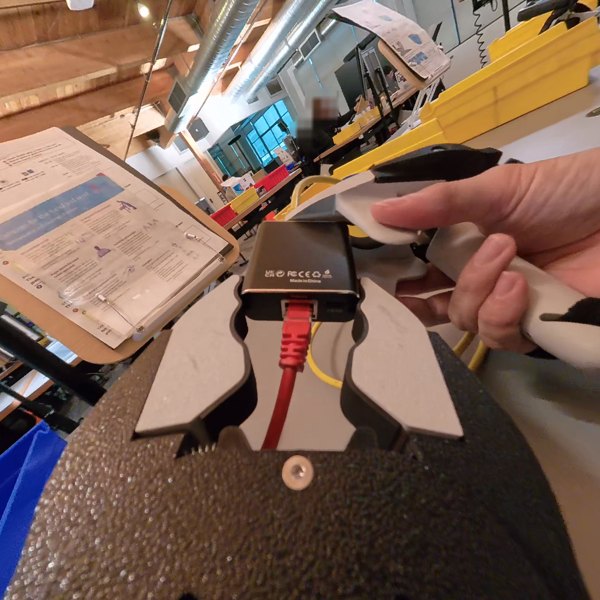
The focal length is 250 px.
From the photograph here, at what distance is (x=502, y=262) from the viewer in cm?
11.3

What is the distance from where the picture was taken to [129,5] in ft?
10.853

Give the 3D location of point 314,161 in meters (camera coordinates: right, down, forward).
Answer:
(0.204, -1.902, 3.463)

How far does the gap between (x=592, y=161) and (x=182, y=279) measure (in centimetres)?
49.2

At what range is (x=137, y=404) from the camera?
0.065m

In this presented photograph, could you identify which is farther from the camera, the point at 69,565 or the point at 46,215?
the point at 46,215

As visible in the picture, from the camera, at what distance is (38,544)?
0.043 metres

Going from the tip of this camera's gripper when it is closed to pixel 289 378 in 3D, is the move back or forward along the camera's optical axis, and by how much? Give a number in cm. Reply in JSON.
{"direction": "back", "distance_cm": 4.4}

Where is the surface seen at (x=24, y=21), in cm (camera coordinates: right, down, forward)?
(-299.2, -302.6, 273.7)

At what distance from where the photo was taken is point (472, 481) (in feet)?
0.168

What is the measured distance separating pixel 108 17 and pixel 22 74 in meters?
1.323

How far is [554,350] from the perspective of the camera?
103 mm

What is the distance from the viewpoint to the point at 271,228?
0.141m

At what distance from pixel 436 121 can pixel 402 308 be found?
0.504 meters

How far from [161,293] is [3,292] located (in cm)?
20.2

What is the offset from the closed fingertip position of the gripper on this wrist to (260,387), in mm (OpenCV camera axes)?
(-47, 116, 159)

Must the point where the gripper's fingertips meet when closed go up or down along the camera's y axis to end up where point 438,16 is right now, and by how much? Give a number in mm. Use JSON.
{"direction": "up", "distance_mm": 5531}

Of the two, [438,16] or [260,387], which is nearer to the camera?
[260,387]

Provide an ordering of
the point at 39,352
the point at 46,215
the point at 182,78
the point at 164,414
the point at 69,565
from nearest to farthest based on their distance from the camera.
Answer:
the point at 69,565, the point at 164,414, the point at 46,215, the point at 39,352, the point at 182,78

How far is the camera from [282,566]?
0.126 feet

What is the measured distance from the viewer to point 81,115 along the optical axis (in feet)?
13.769

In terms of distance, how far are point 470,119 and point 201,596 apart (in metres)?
0.804

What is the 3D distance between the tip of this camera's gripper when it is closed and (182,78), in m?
6.073

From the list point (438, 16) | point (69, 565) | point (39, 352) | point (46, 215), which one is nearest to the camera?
point (69, 565)

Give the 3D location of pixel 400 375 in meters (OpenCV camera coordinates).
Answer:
(0.029, 0.022, 0.073)

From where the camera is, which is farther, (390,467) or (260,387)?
(260,387)

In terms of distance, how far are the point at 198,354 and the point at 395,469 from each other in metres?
0.062
